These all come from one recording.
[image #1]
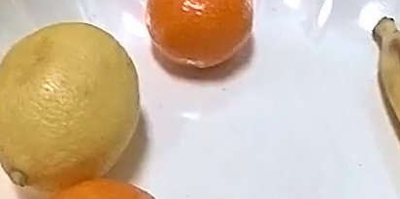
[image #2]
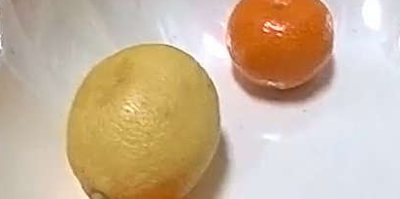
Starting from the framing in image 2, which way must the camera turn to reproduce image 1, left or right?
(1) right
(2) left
1
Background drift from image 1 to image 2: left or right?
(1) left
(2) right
2
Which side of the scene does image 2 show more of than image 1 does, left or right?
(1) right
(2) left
2
